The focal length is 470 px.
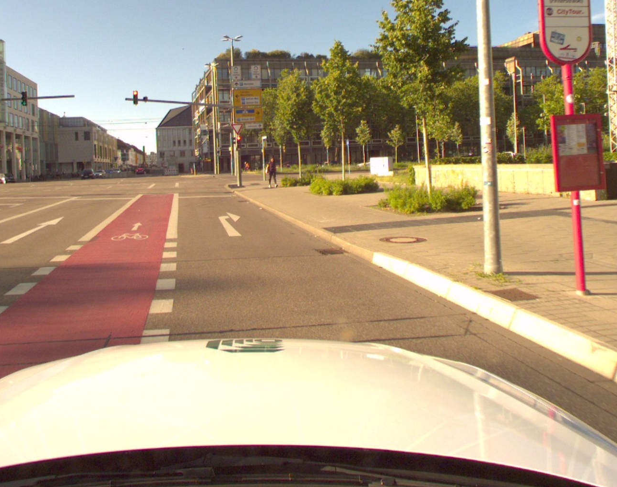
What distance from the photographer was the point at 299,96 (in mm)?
25929

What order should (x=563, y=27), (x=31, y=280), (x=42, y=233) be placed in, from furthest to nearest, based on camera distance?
1. (x=42, y=233)
2. (x=31, y=280)
3. (x=563, y=27)

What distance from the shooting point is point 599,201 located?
42.5 feet

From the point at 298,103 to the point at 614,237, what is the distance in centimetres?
1943

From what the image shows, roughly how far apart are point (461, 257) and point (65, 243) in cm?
725

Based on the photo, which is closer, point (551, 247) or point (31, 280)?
point (31, 280)

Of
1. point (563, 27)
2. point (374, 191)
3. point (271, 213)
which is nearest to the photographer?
point (563, 27)

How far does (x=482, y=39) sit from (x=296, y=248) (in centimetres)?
469

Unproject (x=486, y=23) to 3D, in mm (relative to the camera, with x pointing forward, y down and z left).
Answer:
(5428, -2531, -2037)

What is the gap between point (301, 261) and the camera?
7.53 m

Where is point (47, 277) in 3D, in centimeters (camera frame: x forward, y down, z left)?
(616, 49, 365)

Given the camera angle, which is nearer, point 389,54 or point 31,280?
point 31,280

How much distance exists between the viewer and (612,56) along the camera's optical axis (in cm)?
1981

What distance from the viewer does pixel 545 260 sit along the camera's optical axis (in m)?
6.75

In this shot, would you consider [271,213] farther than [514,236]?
Yes

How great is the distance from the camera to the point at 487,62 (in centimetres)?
551

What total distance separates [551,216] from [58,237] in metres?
10.7

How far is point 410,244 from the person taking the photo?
316 inches

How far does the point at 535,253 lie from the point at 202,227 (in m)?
7.08

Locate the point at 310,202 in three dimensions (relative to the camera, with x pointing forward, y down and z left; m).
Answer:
(16.56, -1.48, 0.04)

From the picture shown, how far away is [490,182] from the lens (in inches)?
226

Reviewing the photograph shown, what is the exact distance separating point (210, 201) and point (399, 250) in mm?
13027

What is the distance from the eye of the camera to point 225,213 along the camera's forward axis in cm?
1473
